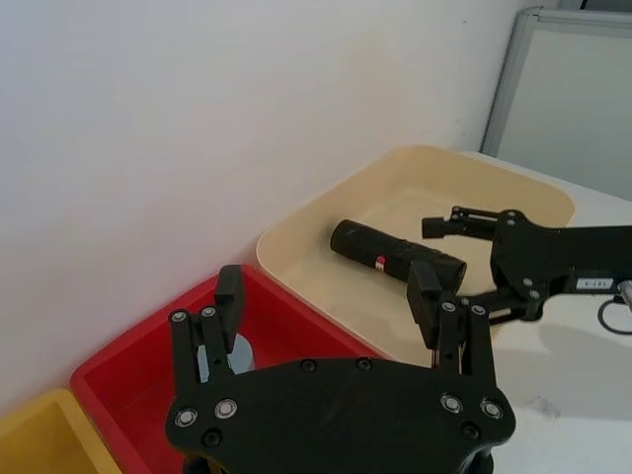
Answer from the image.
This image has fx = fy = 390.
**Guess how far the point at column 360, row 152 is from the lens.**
About 56 centimetres

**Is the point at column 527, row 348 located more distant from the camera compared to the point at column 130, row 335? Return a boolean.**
True

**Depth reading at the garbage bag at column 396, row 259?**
About 49 centimetres

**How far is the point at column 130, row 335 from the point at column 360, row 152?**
About 38 centimetres

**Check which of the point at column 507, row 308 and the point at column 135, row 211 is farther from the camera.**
The point at column 135, row 211

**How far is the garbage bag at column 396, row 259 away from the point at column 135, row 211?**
About 31 centimetres

